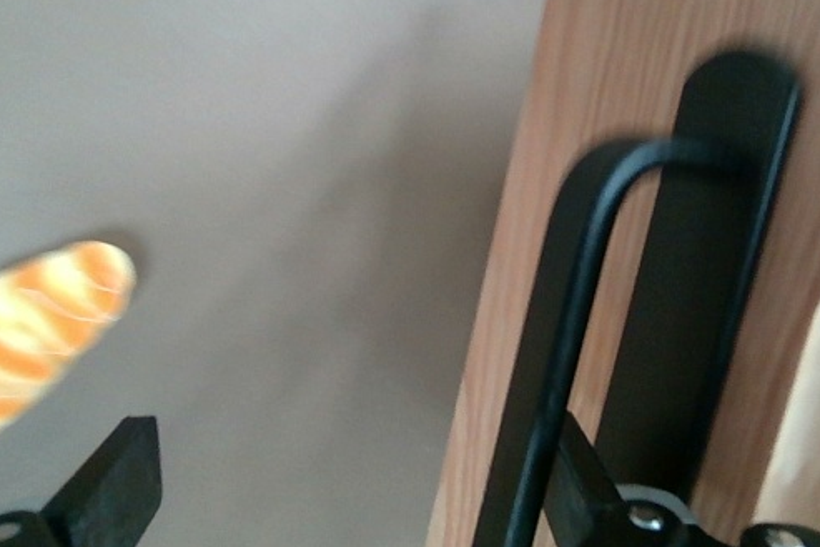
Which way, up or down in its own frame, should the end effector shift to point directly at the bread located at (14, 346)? Down.
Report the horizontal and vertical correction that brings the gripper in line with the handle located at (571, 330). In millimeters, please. 43 mm to the right and 36 mm up.
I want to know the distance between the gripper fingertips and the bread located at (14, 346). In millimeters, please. roughly 242 mm
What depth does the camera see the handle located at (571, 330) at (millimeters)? About 112 mm.
